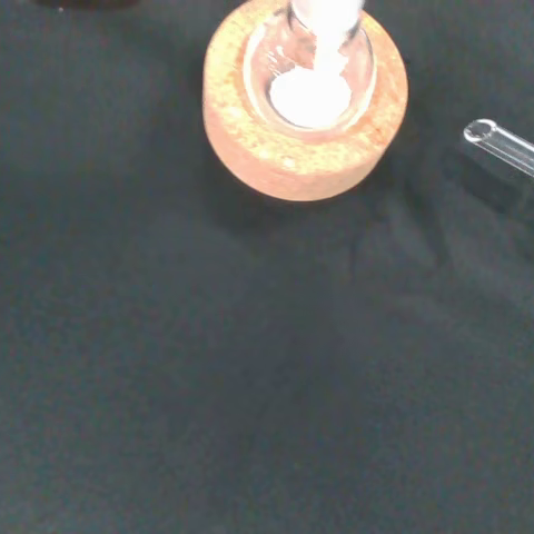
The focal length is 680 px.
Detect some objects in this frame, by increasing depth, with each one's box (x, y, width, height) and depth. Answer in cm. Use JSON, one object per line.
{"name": "clear glass flask", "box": [244, 0, 132, 138], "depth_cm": 24.7}
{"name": "cork ring stand", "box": [202, 0, 206, 201], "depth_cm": 24.9}

